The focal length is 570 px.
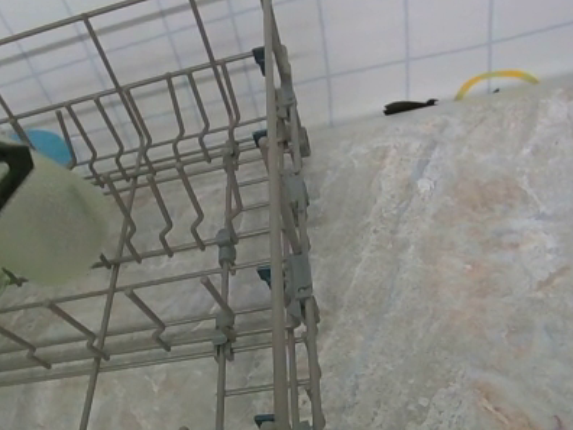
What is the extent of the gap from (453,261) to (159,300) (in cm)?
21.9

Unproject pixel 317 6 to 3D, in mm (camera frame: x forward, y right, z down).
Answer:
(505, 25, -178)

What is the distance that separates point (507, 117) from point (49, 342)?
420 millimetres

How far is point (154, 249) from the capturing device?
477 millimetres

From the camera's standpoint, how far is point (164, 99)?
0.554m

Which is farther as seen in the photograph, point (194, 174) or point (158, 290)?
point (194, 174)

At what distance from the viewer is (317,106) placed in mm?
571

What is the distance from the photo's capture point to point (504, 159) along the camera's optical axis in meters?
0.468

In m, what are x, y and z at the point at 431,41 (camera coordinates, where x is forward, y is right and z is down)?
(0.532, 0.128, -0.153)

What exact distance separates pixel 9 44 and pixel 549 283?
1.601 feet

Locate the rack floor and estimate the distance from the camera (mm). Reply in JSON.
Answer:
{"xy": [197, 349], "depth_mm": 391}

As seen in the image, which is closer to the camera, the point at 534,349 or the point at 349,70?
the point at 534,349

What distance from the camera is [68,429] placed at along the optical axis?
1.202ft

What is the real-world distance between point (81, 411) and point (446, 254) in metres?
0.280

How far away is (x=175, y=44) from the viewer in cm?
52.1

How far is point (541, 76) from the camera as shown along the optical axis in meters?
0.558

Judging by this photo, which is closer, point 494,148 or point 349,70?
point 494,148

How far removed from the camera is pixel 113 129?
0.564m
